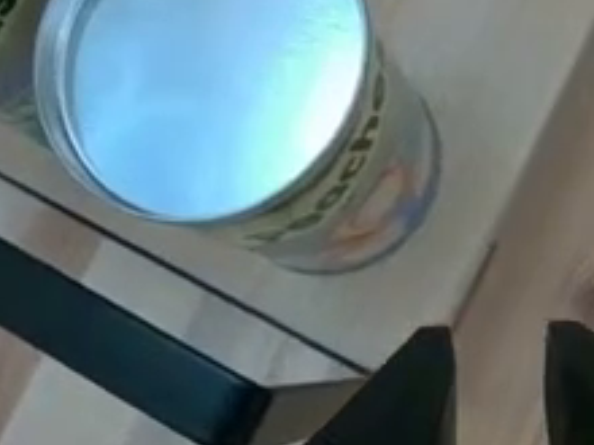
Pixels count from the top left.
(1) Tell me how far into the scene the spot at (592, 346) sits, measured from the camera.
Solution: 9.6 centimetres.
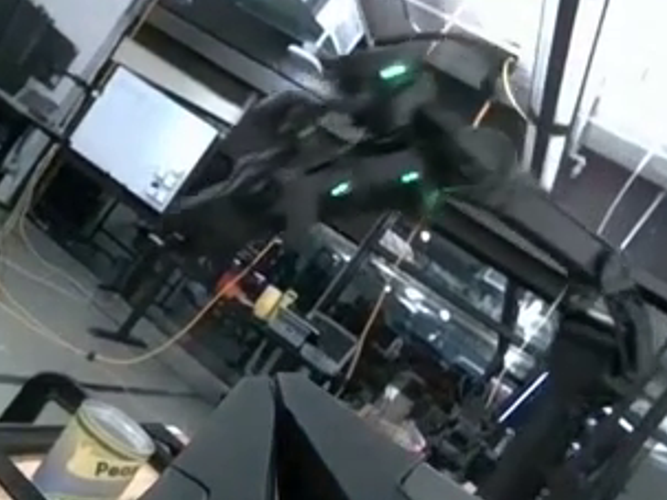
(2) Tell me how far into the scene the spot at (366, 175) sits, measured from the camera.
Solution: 58.6 centimetres.
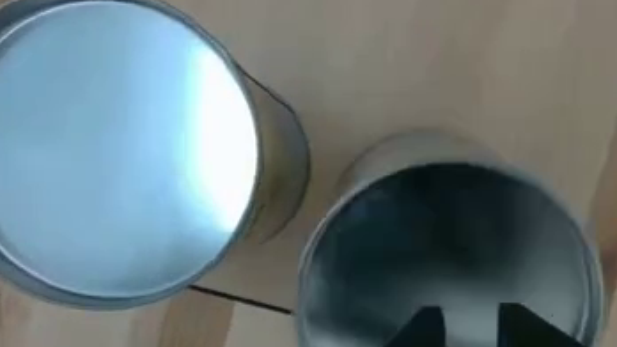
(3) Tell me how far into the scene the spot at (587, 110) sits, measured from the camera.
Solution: 21.2 centimetres.
